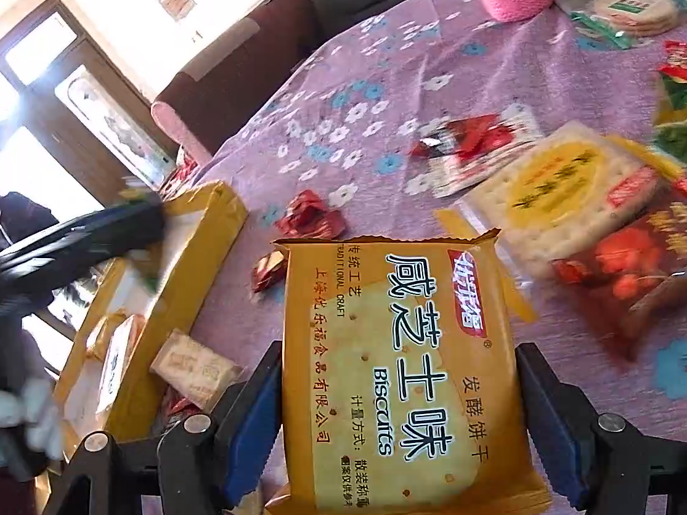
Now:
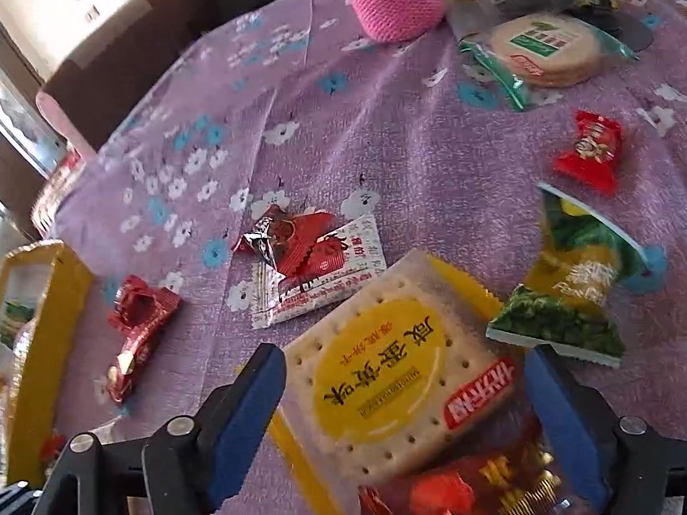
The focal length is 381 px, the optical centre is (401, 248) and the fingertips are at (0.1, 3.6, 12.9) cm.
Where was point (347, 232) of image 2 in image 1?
[513, 121]
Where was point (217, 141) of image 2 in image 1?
[377, 95]
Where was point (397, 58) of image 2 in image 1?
[522, 30]
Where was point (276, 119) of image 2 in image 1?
[431, 74]
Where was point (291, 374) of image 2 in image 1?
[482, 200]
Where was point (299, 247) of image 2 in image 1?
[474, 135]
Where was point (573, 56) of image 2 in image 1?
[657, 11]
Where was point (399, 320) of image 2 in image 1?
[567, 154]
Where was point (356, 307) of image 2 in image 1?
[534, 153]
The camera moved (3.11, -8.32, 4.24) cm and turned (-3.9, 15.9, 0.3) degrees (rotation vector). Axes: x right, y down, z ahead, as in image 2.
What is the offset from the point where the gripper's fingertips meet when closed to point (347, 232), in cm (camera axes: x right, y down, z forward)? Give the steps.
Match in image 1: (513, 121)
Lens distortion: too large to triangulate
Estimated depth: about 18.1 cm
Right of the camera = (x - centre x) * depth / focal length = (347 - 401) * 18.1 / 381 = -2.6 cm
Down from the camera = (y - centre y) * depth / focal length = (232 - 248) * 18.1 / 381 = -0.8 cm
Offset = (right, down, depth) - fingertips = (-2.6, -0.8, 18.1) - (0.1, 3.6, 12.9) = (-2.7, -4.4, 5.2) cm
Between the fingers? no
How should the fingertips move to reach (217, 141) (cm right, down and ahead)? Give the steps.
Match in image 1: (377, 95)
Lens distortion: significant, but it mostly cancels in the depth
With the camera's turn undone = (377, 95) rotated by (3.9, -15.9, -0.3) degrees = (262, 54)
Disparity in y = 54 - 141 = -87 px
Pixels from centre = 54 - 248 = -194 px
Depth = (focal length * move down - pixels from centre * move ahead) / disparity = (381 * (-8.32) - (-194) * 4.24) / (-87) = (-3169.92 - (-822.56)) / (-87) = -2347.36 / (-87) = 27.0 cm
Right of the camera: about -14.7 cm
Down from the camera: about -8.6 cm
Offset = (right, down, depth) - fingertips = (-14.7, -8.6, 27.0) - (0.1, 3.6, 12.9) = (-14.8, -12.2, 14.1) cm
Between the fingers? no
